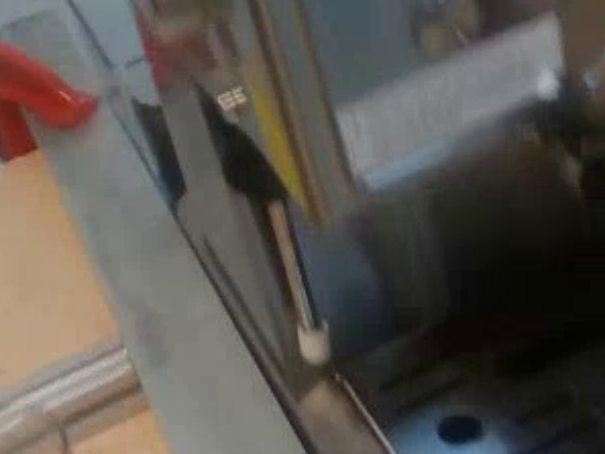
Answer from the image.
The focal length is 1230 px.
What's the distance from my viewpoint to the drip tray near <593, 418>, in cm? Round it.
49
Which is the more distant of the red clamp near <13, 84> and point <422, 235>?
red clamp near <13, 84>
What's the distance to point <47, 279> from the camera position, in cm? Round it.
73
